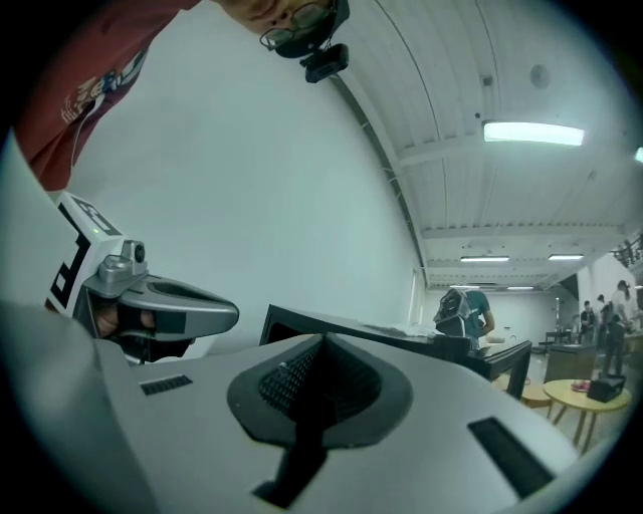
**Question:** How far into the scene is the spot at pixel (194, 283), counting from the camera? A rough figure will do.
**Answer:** Approximately 14 in.

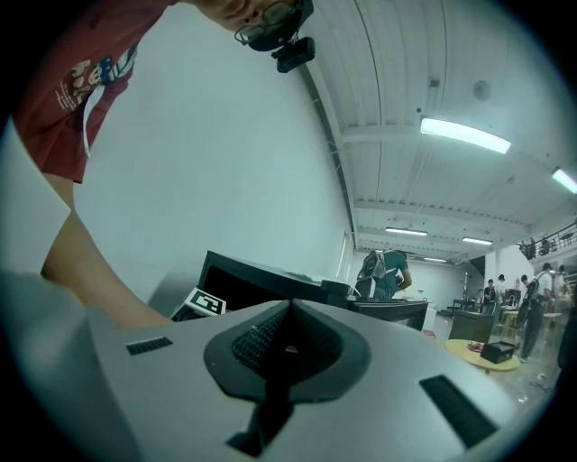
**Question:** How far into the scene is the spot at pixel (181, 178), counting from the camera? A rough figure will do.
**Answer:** Approximately 16 in.

